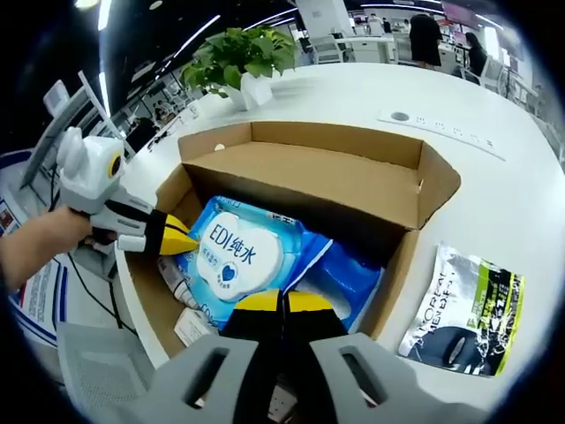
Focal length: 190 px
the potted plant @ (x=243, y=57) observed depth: 38.3 cm
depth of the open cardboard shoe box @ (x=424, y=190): 11.3 cm
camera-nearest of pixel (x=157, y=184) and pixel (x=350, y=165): pixel (x=350, y=165)
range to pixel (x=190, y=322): 11.8 cm
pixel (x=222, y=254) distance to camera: 16.3 cm
